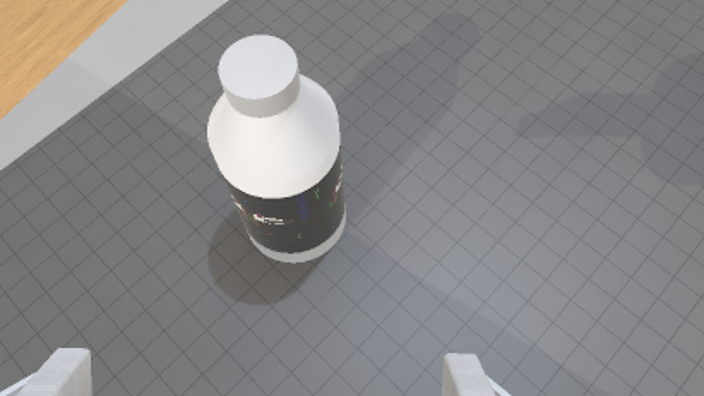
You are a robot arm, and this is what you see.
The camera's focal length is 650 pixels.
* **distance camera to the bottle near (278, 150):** 10.2 inches
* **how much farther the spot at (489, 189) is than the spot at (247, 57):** 5.1 inches
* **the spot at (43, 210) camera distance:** 14.7 inches
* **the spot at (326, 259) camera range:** 14.0 inches
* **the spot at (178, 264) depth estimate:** 14.1 inches
